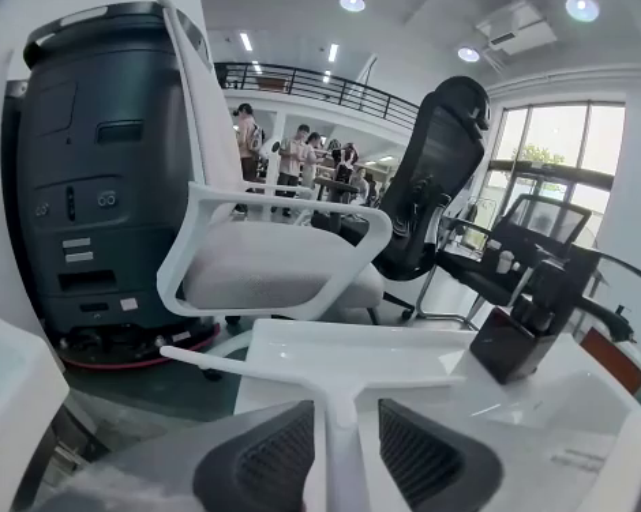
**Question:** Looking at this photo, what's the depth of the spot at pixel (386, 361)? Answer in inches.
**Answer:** It's about 6.6 in away.

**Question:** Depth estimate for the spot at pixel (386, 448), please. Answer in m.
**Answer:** 0.076 m or so.

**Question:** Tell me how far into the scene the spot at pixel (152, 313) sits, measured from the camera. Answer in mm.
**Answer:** Around 513 mm.

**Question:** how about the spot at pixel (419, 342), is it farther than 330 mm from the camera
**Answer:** no

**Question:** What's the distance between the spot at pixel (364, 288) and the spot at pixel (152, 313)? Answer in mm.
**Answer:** Around 610 mm.

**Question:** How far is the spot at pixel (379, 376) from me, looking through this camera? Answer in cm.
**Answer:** 14.8 cm.

